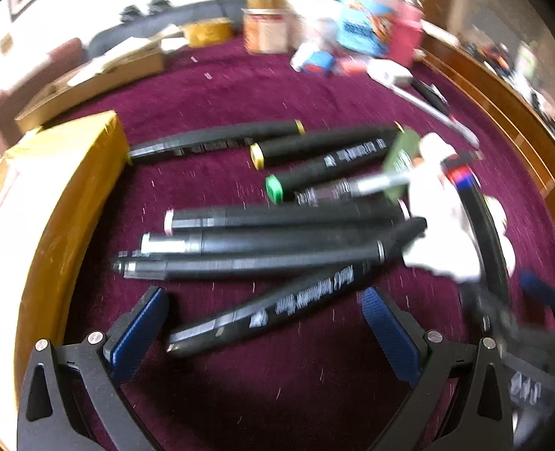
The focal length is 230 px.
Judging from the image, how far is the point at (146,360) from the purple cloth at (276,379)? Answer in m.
0.066
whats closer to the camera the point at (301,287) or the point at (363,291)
point at (301,287)
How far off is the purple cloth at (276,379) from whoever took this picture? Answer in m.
0.089
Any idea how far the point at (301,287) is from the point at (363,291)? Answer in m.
0.042
